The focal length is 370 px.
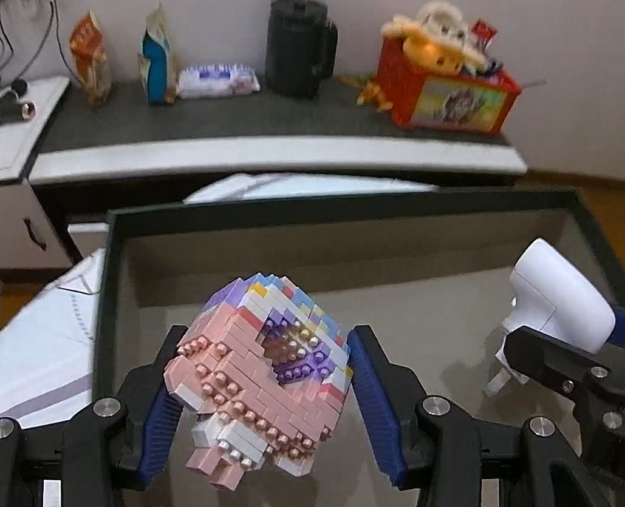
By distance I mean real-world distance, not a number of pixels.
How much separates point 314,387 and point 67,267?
99.7 cm

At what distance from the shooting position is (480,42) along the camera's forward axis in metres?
0.853

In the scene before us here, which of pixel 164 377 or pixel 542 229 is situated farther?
pixel 542 229

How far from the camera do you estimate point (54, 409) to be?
0.464ft

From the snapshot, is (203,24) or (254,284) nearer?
(254,284)

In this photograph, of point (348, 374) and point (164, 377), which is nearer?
point (164, 377)

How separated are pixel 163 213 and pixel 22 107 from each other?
32.47 inches

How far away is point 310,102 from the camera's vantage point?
85.8cm

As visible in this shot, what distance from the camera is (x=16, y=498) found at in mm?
41

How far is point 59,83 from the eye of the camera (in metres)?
0.740

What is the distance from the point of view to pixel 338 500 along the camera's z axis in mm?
142

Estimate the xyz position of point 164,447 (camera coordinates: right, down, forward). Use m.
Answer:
(-0.034, 0.047, 0.075)

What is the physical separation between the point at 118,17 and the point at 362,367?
969mm

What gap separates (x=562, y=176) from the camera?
1.513 meters

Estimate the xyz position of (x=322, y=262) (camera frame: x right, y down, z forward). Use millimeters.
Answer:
(5, 5, 200)

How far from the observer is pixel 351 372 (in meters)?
0.109

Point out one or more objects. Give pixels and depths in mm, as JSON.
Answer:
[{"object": "large dark-rimmed box", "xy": [398, 207], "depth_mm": 185}, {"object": "low dark shelf", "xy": [277, 125], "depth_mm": 782}, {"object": "red toy crate", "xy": [444, 95], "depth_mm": 790}, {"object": "black jug", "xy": [298, 47], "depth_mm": 734}]

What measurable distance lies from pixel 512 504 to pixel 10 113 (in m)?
1.002
